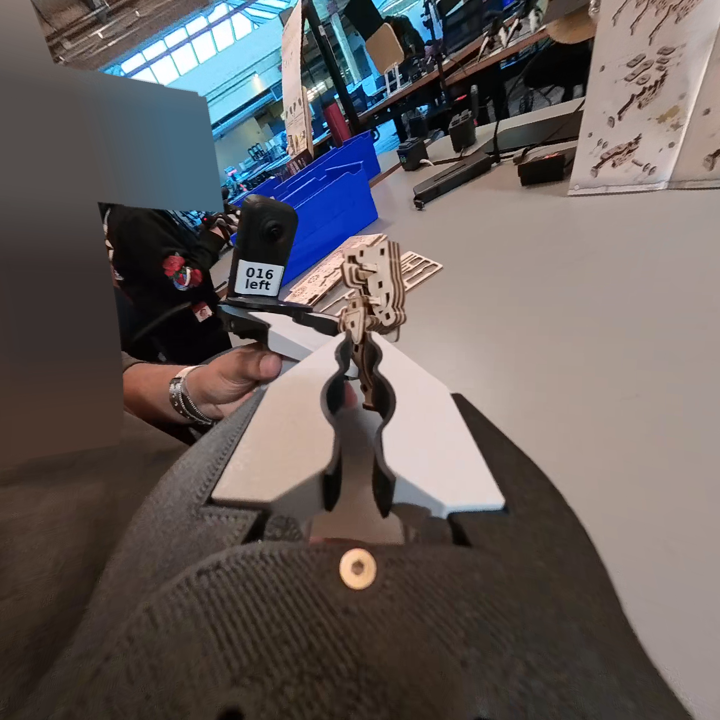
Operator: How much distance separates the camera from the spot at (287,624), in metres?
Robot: 0.04
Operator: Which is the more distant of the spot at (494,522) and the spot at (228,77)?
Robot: spot at (228,77)
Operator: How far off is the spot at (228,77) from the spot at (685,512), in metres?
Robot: 7.04
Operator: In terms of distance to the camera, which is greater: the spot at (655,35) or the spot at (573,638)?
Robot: spot at (655,35)
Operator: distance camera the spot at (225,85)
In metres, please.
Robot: 4.94
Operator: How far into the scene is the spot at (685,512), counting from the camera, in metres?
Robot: 0.13
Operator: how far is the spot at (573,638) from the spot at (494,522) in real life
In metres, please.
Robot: 0.02
